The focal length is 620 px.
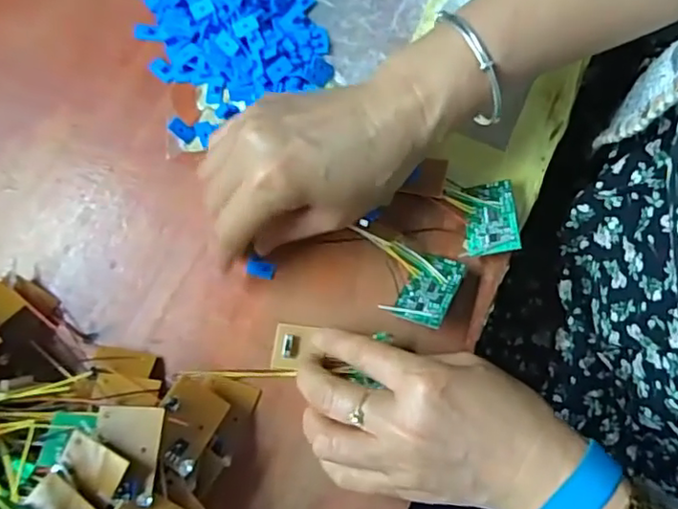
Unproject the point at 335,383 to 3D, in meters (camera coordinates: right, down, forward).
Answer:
(-0.001, 0.063, 0.309)

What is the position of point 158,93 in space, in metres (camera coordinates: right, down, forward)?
(-0.112, -0.102, 0.405)

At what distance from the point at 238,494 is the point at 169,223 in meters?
0.161

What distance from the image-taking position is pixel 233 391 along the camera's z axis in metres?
0.359

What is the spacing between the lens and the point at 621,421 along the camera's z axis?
0.414 metres

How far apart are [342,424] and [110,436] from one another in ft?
0.361

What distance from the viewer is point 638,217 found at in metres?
0.350

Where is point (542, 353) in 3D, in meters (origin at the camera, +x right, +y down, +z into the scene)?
(0.146, 0.071, 0.431)

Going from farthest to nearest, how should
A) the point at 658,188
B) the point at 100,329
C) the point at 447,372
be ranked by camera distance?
the point at 100,329, the point at 658,188, the point at 447,372

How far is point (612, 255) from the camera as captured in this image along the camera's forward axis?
37.8 cm

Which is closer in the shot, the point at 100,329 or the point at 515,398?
the point at 515,398

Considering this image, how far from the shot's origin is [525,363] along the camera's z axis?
431mm

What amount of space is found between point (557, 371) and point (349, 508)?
0.177 meters

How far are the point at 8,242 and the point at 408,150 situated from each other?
252 mm

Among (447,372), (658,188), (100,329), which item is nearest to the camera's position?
(447,372)

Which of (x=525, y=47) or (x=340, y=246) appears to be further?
(x=340, y=246)

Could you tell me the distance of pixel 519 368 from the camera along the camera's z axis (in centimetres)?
43.1

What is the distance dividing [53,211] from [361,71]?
206 mm

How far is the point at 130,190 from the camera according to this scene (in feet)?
1.292

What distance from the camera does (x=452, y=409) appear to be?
0.285 metres

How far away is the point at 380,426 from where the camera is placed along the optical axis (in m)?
0.295

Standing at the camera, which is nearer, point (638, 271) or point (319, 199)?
point (319, 199)
